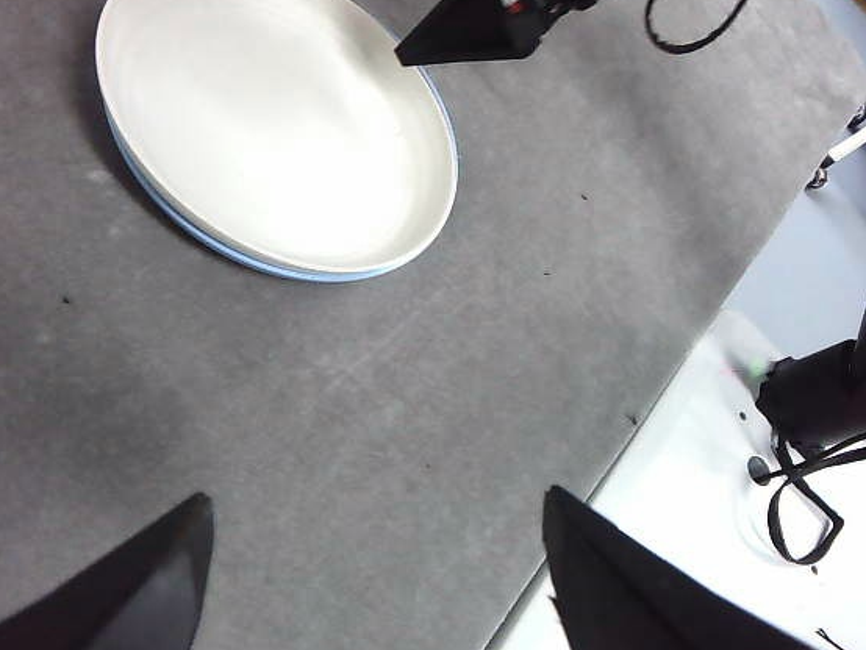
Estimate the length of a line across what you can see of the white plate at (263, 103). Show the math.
Actual size ≈ 20.3 cm
Edges: (108, 3), (441, 225)
Size in pixels = √((441 − 108)² + (225 − 3)²) = 400 px
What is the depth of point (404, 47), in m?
0.41
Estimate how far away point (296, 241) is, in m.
0.38
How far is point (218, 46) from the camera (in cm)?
40.3
